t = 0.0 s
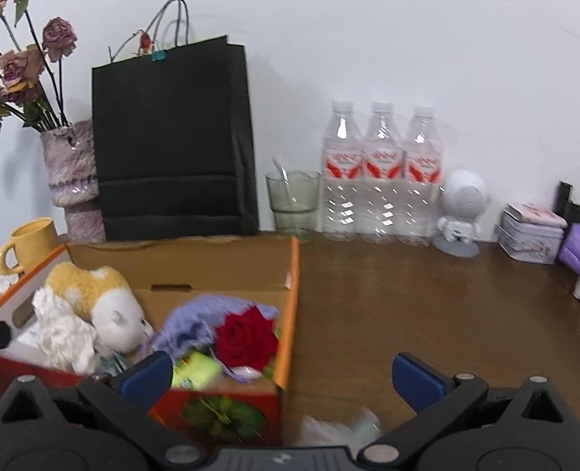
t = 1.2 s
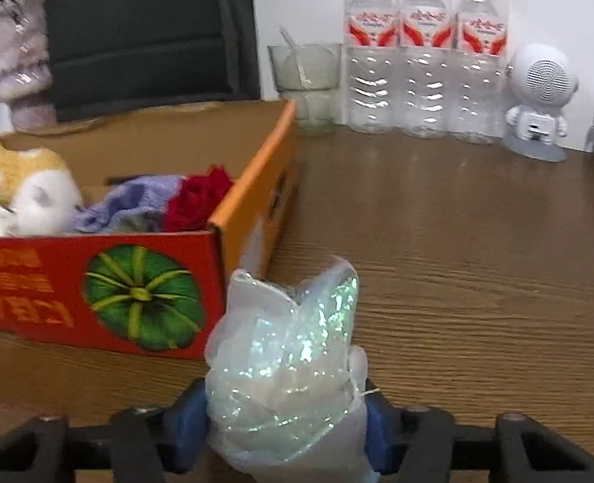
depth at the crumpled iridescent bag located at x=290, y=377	107 mm
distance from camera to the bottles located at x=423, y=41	436 mm
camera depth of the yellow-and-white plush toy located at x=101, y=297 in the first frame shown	309 mm
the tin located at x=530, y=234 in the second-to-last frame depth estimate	457 mm
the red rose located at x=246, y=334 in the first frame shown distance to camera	268 mm
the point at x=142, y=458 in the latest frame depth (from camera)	69 mm
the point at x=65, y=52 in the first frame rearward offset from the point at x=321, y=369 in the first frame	93 mm
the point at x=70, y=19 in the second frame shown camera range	444 mm
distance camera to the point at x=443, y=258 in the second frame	271 mm
